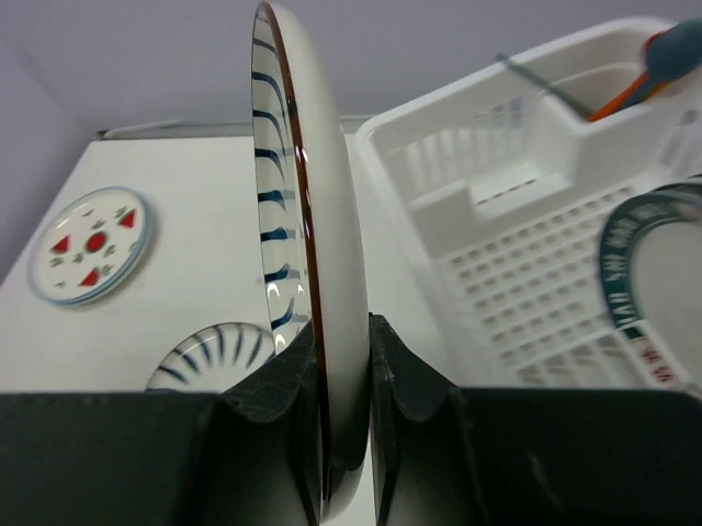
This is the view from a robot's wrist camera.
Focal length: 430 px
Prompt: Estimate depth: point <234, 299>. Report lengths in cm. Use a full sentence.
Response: The photo places point <234, 299> at a depth of 54.9 centimeters.

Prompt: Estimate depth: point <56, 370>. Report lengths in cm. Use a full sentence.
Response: The photo places point <56, 370> at a depth of 56.4 centimeters.

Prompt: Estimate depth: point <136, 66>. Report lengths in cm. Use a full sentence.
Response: The photo places point <136, 66> at a depth of 68.7 centimeters.

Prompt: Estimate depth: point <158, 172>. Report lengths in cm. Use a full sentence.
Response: The photo places point <158, 172> at a depth of 71.2 centimeters.

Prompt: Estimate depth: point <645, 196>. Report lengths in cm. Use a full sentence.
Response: The photo places point <645, 196> at a depth of 31.3 centimeters.

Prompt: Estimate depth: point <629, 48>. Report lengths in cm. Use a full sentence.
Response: The photo places point <629, 48> at a depth of 41.2 centimeters.

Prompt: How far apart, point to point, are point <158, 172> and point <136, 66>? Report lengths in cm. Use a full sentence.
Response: From point <158, 172> to point <136, 66> it is 17.0 centimeters.

